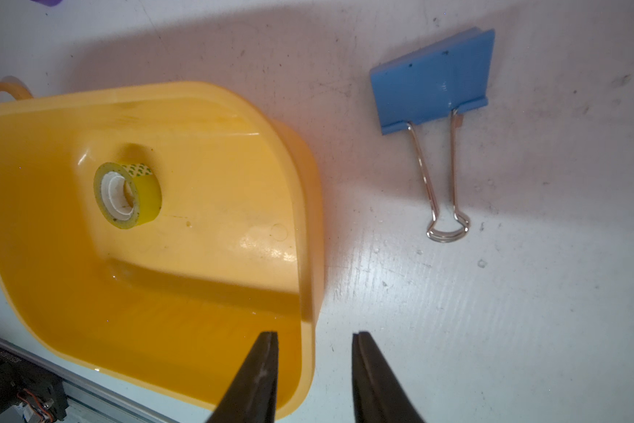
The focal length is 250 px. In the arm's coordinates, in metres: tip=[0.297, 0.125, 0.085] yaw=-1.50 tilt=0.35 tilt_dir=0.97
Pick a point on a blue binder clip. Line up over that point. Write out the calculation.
Blue binder clip: at (431, 85)
Spot straight below the gripper: (354, 260)
Offset right in the image ~ 0.035 m
Offset up in the image ~ 0.097 m
Image right, in the arm's axes = (cos(yaw), sin(yaw)) = (cos(-1.50), sin(-1.50)) = (0.071, -0.997)
Image up, in the arm's axes = (-sin(yaw), cos(yaw)) = (0.997, 0.071)
Move = offset right * image right + offset up * image up = 0.035 * (0.071, -0.997) + 0.097 * (0.997, 0.071) = (0.099, -0.028) m
New position = tip + move = (0.297, 0.125) + (0.099, -0.028) = (0.396, 0.097) m
Length of the move = sqrt(0.099**2 + (-0.028)**2) = 0.103 m
Lined up before the move (within 0.02 m)? 0.103 >= 0.02, so no
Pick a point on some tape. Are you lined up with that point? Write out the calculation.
Tape: at (130, 177)
Spot straight below the gripper: (354, 260)
Offset right in the image ~ -0.163 m
Offset up in the image ~ 0.047 m
Image right, in the arm's axes = (cos(yaw), sin(yaw)) = (cos(-1.50), sin(-1.50)) = (0.071, -0.997)
Image up, in the arm's axes = (-sin(yaw), cos(yaw)) = (0.997, 0.071)
Move = offset right * image right + offset up * image up = -0.163 * (0.071, -0.997) + 0.047 * (0.997, 0.071) = (0.035, 0.166) m
New position = tip + move = (0.297, 0.125) + (0.035, 0.166) = (0.332, 0.291) m
Length of the move = sqrt(0.035**2 + 0.166**2) = 0.170 m
Lined up (within 0.02 m)? 0.170 >= 0.02, so no
